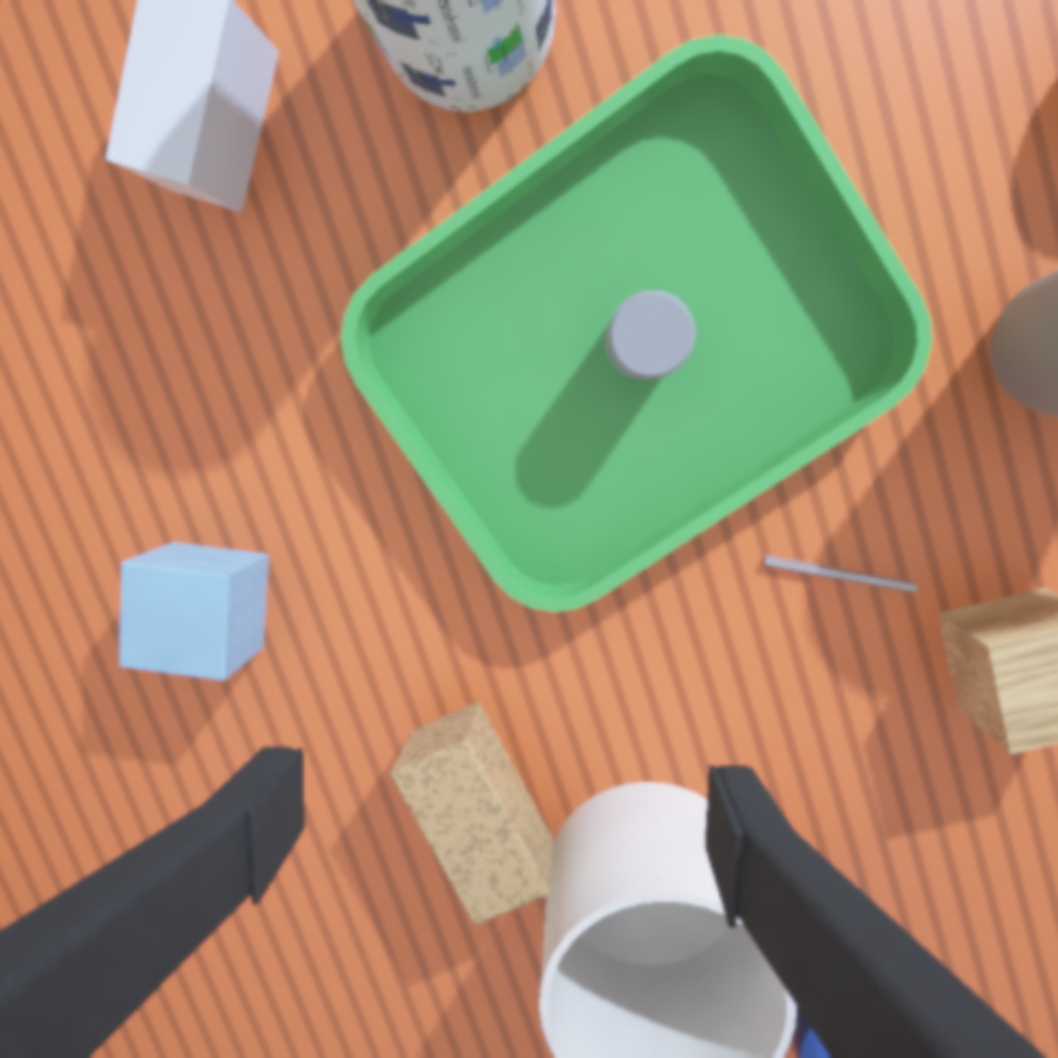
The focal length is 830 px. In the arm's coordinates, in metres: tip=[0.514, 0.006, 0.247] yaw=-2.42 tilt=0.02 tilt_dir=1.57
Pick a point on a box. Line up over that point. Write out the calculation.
Box: pixel (474, 812)
Going straight down, the gripper lands at: (542, 578)
Gap right in the picture ≈ -0.023 m
Gap up in the picture ≈ -0.085 m
Picture right, in the arm's axes = (cos(yaw), sin(yaw)) = (cos(-2.42), sin(-2.42)) = (-0.751, -0.661)
Picture up, in the arm's axes = (-sin(yaw), cos(yaw)) = (0.661, -0.751)
Move = gap right × picture right + gap up × picture up = -0.023 × (-0.751, -0.661) + (-0.085) × (0.661, -0.751) = (-0.039, 0.079) m
Target = tip + move = (0.514, 0.006) + (-0.039, 0.079) = (0.475, 0.085) m
Length of the move = √((-0.039)² + 0.079²) = 0.088 m
Lined up already (within 0.02 m)? 0.088 ≥ 0.02, so no
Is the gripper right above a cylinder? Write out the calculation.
Cylinder: pixel (649, 336)
Going straight down, the gripper lands at: (542, 578)
Gap right in the picture ≈ 0.036 m
Gap up in the picture ≈ 0.096 m
Picture right, in the arm's axes = (cos(yaw), sin(yaw)) = (cos(-2.42), sin(-2.42)) = (-0.751, -0.661)
Picture up, in the arm's axes = (-sin(yaw), cos(yaw)) = (0.661, -0.751)
Move = gap right × picture right + gap up × picture up = 0.036 × (-0.751, -0.661) + 0.096 × (0.661, -0.751) = (0.036, -0.096) m
Target = tip + move = (0.514, 0.006) + (0.036, -0.096) = (0.550, -0.090) m
Length of the move = √(0.036² + (-0.096)²) = 0.103 m
Lined up (within 0.02 m)? 0.103 ≥ 0.02, so no
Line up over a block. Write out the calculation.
Block: pixel (192, 609)
Going straight down, the gripper lands at: (542, 578)
Gap right in the picture ≈ -0.131 m
Gap up in the picture ≈ -0.007 m
Picture right, in the arm's axes = (cos(yaw), sin(yaw)) = (cos(-2.42), sin(-2.42)) = (-0.751, -0.661)
Picture up, in the arm's axes = (-sin(yaw), cos(yaw)) = (0.661, -0.751)
Move = gap right × picture right + gap up × picture up = -0.131 × (-0.751, -0.661) + (-0.007) × (0.661, -0.751) = (0.094, 0.092) m
Target = tip + move = (0.514, 0.006) + (0.094, 0.092) = (0.608, 0.098) m
Length of the move = √(0.094² + 0.092²) = 0.132 m
Lined up already (within 0.02 m)? 0.132 ≥ 0.02, so no
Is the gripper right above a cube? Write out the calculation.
Cube: pixel (1034, 668)
Going straight down, the gripper lands at: (542, 578)
Gap right in the picture ≈ 0.180 m
Gap up in the picture ≈ -0.018 m
Picture right, in the arm's axes = (cos(yaw), sin(yaw)) = (cos(-2.42), sin(-2.42)) = (-0.751, -0.661)
Picture up, in the arm's axes = (-sin(yaw), cos(yaw)) = (0.661, -0.751)
Move = gap right × picture right + gap up × picture up = 0.180 × (-0.751, -0.661) + (-0.018) × (0.661, -0.751) = (-0.147, -0.105) m
Target = tip + move = (0.514, 0.006) + (-0.147, -0.105) = (0.367, -0.099) m
Length of the move = √((-0.147)² + (-0.105)²) = 0.181 m
Lined up (within 0.02 m)? 0.181 ≥ 0.02, so no
